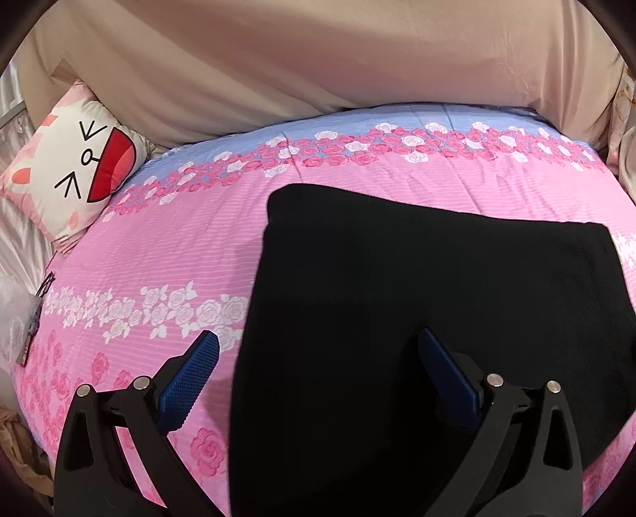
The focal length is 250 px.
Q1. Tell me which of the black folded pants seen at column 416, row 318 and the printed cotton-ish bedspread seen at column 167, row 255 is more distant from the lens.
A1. The printed cotton-ish bedspread.

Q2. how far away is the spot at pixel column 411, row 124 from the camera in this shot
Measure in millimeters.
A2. Approximately 355 mm.

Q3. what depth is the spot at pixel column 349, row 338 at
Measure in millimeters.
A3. Approximately 121 mm.

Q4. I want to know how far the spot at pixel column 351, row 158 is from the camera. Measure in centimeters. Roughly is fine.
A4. Approximately 31 cm.

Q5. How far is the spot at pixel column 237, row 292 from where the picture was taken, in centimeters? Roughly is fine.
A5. Approximately 19 cm.

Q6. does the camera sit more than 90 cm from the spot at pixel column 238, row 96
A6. No.

